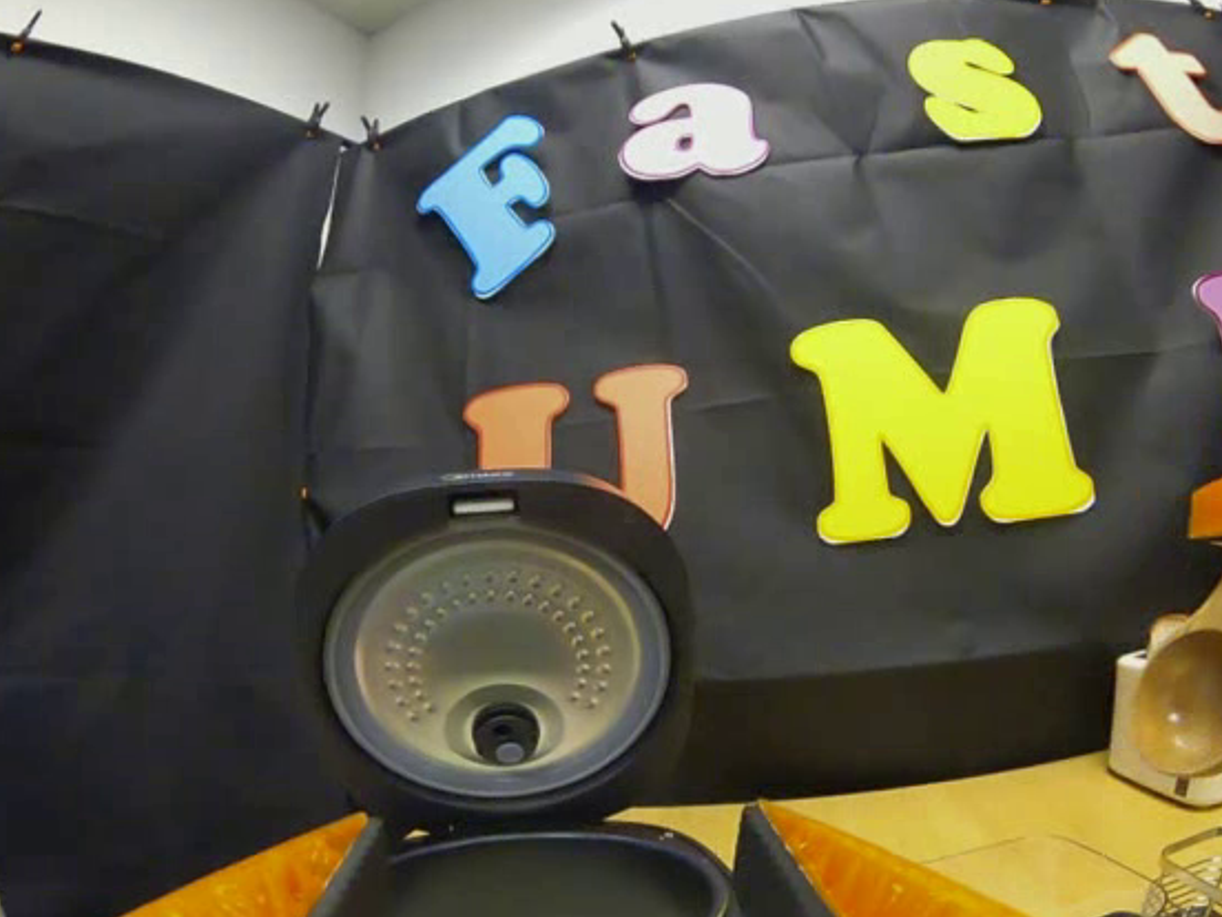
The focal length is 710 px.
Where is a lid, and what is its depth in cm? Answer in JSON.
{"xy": [490, 588], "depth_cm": 37.0}
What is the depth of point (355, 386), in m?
1.015
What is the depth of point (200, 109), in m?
0.858
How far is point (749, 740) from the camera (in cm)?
77.0
